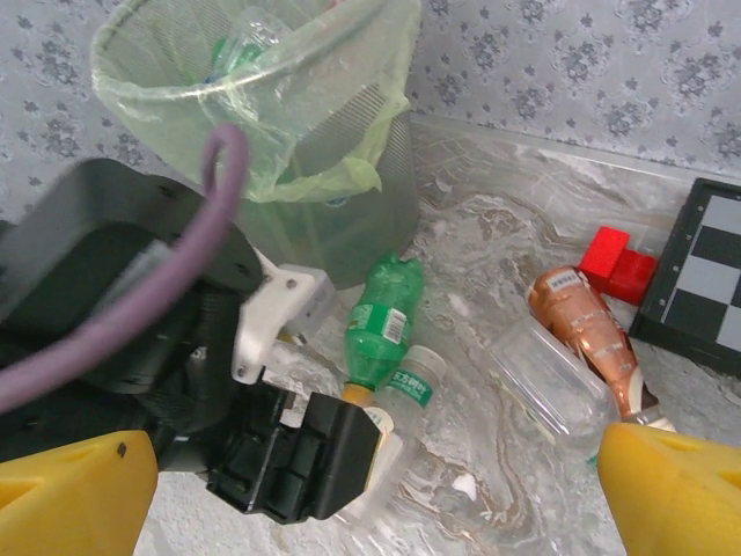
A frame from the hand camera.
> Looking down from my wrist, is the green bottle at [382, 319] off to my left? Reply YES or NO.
NO
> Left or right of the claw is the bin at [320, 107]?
Left.
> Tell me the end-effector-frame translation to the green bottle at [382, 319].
Using the gripper's own axes, the move from the fingertips to the green bottle at [382, 319] is 0.4 inches right, 5.7 inches down and 11.8 inches forward.
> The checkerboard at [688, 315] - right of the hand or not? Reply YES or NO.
YES
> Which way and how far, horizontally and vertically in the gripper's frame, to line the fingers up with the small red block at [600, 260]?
You'd move 8.8 inches right and 3.9 inches down.
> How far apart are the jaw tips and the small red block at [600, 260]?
Estimated at 16.4 inches.
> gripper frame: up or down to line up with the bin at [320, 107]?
To aim directly at the bin at [320, 107], the end effector must shift, in its own frame, up.
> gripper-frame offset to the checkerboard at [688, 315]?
Move the gripper 10.6 inches right, 4.7 inches down and 10.3 inches forward.
